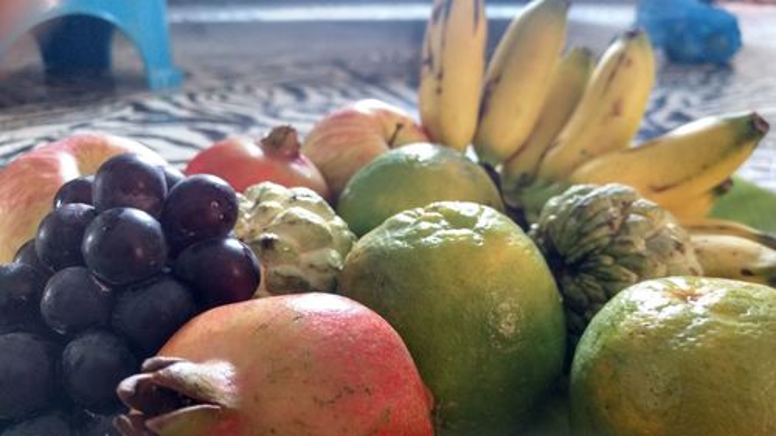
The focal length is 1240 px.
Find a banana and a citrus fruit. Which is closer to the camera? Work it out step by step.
Banana: pixel (680, 159), depth ~ 63.2 cm
Citrus fruit: pixel (413, 185), depth ~ 54.2 cm
Depths: 54.2 < 63.2
Answer: citrus fruit
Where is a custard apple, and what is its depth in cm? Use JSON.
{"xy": [607, 245], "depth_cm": 52.4}
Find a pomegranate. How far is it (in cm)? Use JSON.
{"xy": [261, 162], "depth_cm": 59.2}
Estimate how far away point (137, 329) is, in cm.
41.9
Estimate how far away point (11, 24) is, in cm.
93.8
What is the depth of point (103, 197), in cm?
43.6
